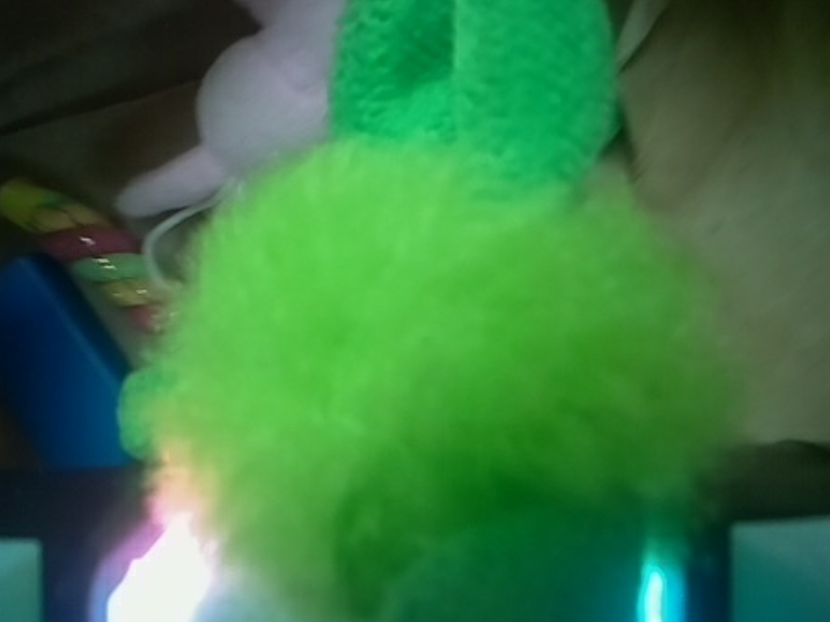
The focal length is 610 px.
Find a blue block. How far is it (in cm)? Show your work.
Pixel: (41, 345)
Edges: (8, 406), (107, 336)
Apparent size = √((107 − 8)² + (406 − 336)²) = 121 px
Physical size ≈ 3.2 cm
Depth = focal length × physical size / apparent size = 610 × 3.2 / 121 = 16.1 cm
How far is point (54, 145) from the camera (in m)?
0.17
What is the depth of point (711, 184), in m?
0.17
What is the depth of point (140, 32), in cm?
15.9
